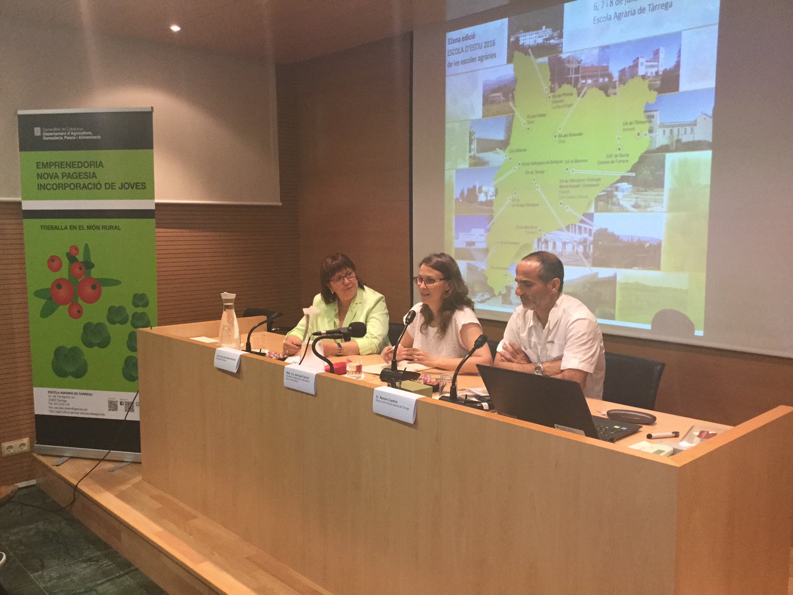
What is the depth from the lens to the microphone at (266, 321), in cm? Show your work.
Opposite edges: (280, 311), (246, 351)
True size across the line of sight ≈ 26.9 cm
Size in the image = √((280 - 246)² + (351 - 311)²) = 52 px
Focal length ≈ 710 px
Depth = focal length · true size / size in the image = 710 · 26.9 / 52 = 367.3 cm
